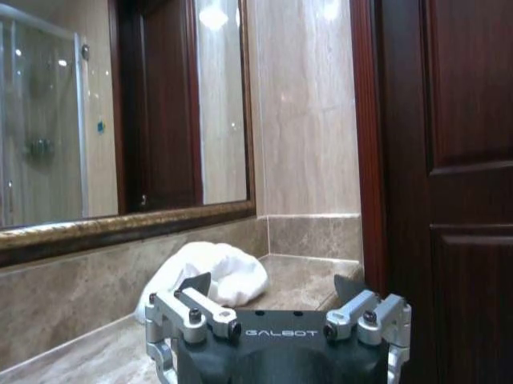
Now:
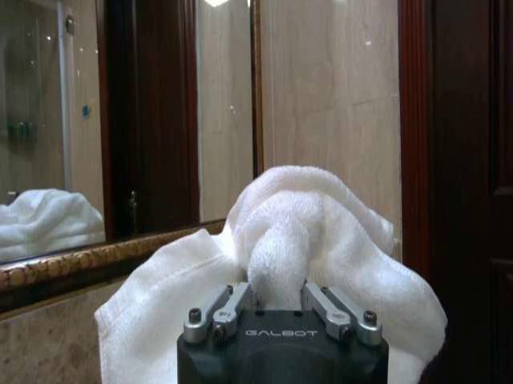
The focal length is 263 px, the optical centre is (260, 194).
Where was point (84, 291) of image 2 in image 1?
[129, 243]
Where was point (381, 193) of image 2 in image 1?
[345, 178]
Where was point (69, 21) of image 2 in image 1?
[85, 49]
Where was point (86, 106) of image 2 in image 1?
[101, 123]
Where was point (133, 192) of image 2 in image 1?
[144, 196]
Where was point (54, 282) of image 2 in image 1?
[112, 233]
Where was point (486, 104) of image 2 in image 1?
[421, 105]
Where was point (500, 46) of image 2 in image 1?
[428, 61]
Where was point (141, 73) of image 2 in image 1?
[149, 91]
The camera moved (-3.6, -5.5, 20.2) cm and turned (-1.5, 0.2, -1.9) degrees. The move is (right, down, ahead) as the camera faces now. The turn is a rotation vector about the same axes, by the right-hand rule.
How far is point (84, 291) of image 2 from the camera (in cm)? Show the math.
In image 1: (129, 243)
Lens distortion: small, but non-square pixels can throw off triangulation
Estimated depth: about 40.7 cm
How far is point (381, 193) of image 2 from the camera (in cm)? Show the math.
In image 1: (345, 178)
Lens distortion: small
Corrected for the turn = (345, 178) rotated by (1.5, -0.2, 1.9) degrees = (345, 174)
Parallax in x = 345 - 381 = -36 px
Pixels from centre = 345 - 260 = 85 px
Depth = (focal length * move right - pixels from centre * move ahead) / parallax = (263 * (-3.6) - 85 * 20.2) / (-36) = (-946.8 - 1717) / (-36) = -2663.8 / (-36) = 74.0 cm
